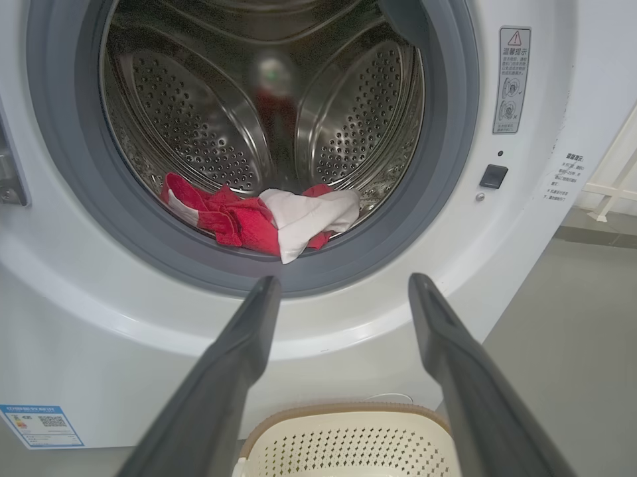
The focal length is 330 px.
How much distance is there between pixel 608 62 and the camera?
0.230m

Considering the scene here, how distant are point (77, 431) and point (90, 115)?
1.390 ft

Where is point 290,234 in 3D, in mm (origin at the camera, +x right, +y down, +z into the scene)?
(-33, -4, 387)

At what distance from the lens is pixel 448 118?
26.3 cm

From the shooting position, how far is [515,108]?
0.263 metres

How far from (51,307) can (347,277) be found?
0.283 metres

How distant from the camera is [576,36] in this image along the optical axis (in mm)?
218

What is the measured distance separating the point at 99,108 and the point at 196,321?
226mm

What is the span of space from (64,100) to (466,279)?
0.392m

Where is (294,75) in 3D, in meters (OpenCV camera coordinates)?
(-0.037, -0.259, 0.510)

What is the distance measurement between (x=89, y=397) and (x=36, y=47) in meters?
0.378

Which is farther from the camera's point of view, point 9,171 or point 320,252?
point 320,252

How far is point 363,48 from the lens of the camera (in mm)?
474

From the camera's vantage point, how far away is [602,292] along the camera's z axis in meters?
0.984

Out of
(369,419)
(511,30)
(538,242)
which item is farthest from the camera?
(369,419)

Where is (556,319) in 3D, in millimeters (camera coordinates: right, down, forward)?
(670, 231, 855)

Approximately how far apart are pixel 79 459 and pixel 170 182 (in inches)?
17.03

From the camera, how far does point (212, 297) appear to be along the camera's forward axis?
1.154 ft

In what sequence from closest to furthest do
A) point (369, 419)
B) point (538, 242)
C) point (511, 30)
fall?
point (511, 30) < point (538, 242) < point (369, 419)

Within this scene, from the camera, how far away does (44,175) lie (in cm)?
25.5

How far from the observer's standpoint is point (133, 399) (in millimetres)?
407

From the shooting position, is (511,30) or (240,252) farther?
(240,252)
